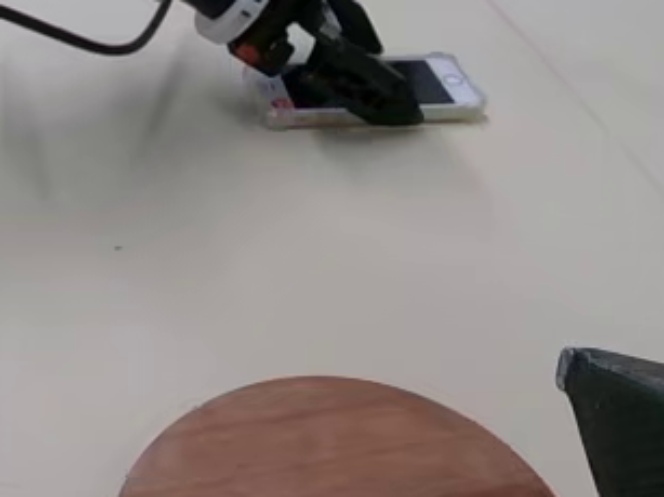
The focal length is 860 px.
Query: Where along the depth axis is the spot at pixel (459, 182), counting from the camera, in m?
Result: 0.429 m
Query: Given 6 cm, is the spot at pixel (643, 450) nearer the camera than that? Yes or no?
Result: no
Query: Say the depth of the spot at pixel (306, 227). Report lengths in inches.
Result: 15.0 in
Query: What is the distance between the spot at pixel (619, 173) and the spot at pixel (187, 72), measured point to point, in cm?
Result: 23.1 cm
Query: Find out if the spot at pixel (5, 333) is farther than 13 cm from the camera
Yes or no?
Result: yes
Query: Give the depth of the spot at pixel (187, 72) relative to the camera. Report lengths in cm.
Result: 47.8 cm
